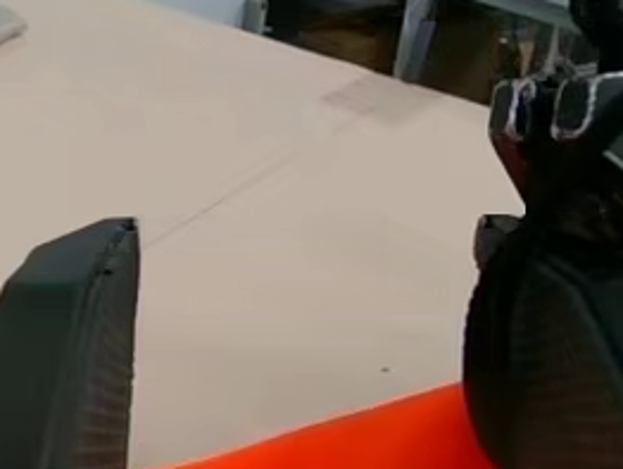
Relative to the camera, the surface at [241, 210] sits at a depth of 44 centimetres.
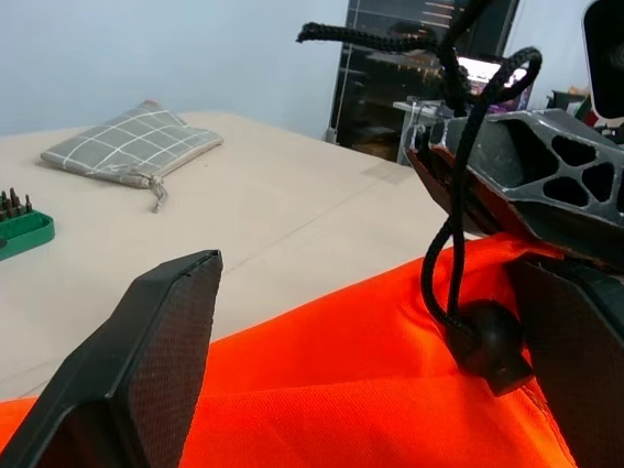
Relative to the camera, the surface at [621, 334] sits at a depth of 6 centimetres.
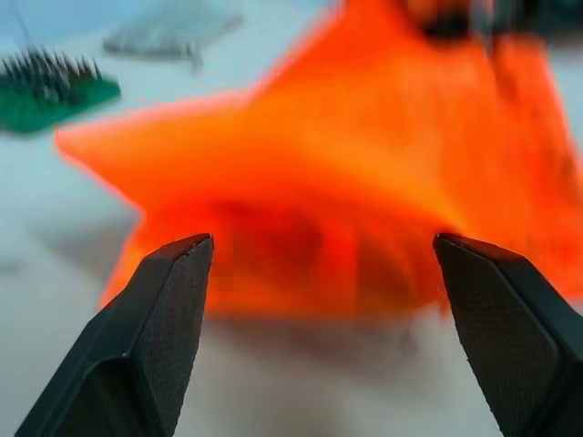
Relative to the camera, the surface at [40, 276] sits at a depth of 17 centimetres.
